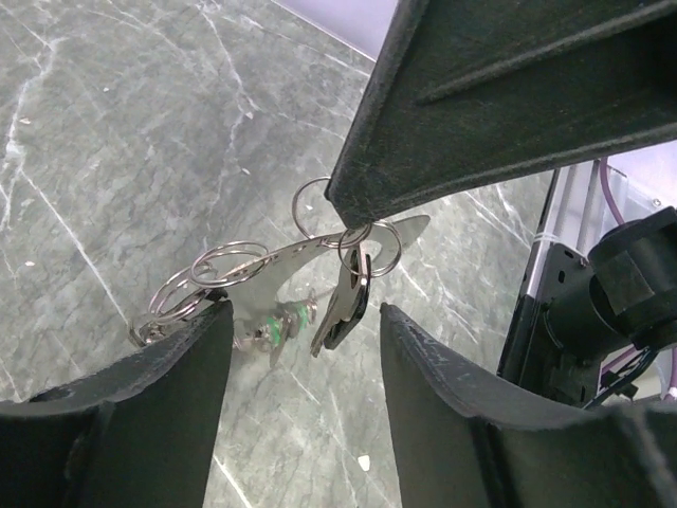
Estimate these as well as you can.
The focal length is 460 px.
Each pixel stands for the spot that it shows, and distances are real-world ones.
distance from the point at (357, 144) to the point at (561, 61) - 5 centimeters
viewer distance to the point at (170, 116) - 43 centimeters
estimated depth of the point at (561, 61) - 9 centimeters
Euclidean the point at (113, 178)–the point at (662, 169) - 64 centimeters
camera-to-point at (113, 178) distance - 37 centimeters
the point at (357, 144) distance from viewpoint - 11 centimeters
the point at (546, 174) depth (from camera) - 56 centimeters
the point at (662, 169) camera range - 59 centimeters
